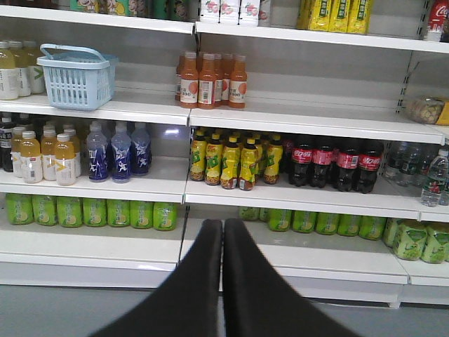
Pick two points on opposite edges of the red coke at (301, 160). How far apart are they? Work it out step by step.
Actual size ≈ 7.8 cm
Endpoints: (291, 159), (311, 161)
Apparent size = √((311 - 291)² + (161 - 159)²) = 20 px
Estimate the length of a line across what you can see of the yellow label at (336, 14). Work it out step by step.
Actual size ≈ 5.8 cm
Endpoints: (330, 14), (348, 16)
Apparent size = √((348 - 330)² + (16 - 14)²) = 18 px
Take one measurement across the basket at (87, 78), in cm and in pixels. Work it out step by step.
Actual size ≈ 23.9 cm
Endpoints: (44, 74), (114, 82)
Apparent size = √((114 - 44)² + (82 - 74)²) = 70 px
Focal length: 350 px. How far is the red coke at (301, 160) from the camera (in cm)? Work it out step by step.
Distance from the camera = focal length × actual size / apparent size = 350 × 7.8 / 20 = 136.5 cm
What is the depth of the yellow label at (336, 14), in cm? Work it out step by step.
Distance from the camera = focal length × actual size / apparent size = 350 × 5.8 / 18 = 112.8 cm
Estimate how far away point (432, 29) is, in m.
1.196
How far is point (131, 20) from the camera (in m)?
1.064
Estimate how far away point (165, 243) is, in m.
1.427
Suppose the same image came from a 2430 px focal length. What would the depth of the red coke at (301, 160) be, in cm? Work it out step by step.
Distance from the camera = focal length × actual size / apparent size = 2430 × 7.8 / 20 = 947.7 cm
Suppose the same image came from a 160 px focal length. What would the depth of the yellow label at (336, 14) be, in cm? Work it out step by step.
Distance from the camera = focal length × actual size / apparent size = 160 × 5.8 / 18 = 51.6 cm
